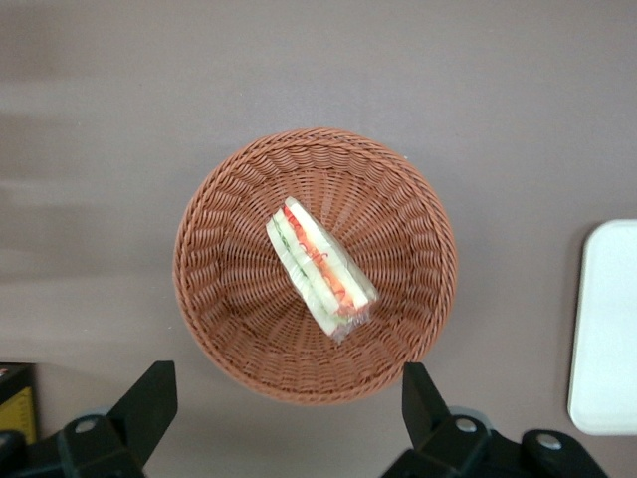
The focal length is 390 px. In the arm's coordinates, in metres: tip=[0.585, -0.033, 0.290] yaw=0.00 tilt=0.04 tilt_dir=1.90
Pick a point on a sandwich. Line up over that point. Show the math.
Sandwich: at (320, 263)
Spot straight below the gripper: (309, 275)
Gap right in the picture ≈ 0.011 m
Gap up in the picture ≈ 0.011 m
Picture right, in the arm's axes = (cos(yaw), sin(yaw)) = (cos(0.00), sin(0.00)) = (1.000, 0.000)
Picture up, in the arm's axes = (-sin(yaw), cos(yaw)) = (0.000, 1.000)
Move = gap right × picture right + gap up × picture up = 0.011 × (1.000, 0.000) + 0.011 × (0.000, 1.000) = (0.011, 0.011) m
Target = tip + move = (0.585, -0.033) + (0.011, 0.011) = (0.596, -0.022) m
Length of the move = √(0.011² + 0.011²) = 0.016 m
Already lined up (within 0.02 m)? 0.016 < 0.02, so yes
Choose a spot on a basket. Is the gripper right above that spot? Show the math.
Basket: at (230, 330)
Spot straight below the gripper: (309, 275)
Gap right in the picture ≈ -0.094 m
Gap up in the picture ≈ -0.079 m
Picture right, in the arm's axes = (cos(yaw), sin(yaw)) = (cos(0.00), sin(0.00)) = (1.000, 0.000)
Picture up, in the arm's axes = (-sin(yaw), cos(yaw)) = (0.000, 1.000)
Move = gap right × picture right + gap up × picture up = -0.094 × (1.000, 0.000) + (-0.079) × (0.000, 1.000) = (-0.094, -0.079) m
Target = tip + move = (0.585, -0.033) + (-0.094, -0.079) = (0.491, -0.112) m
Length of the move = √((-0.094)² + (-0.079)²) = 0.123 m
Lined up (within 0.02 m)? 0.123 ≥ 0.02, so no
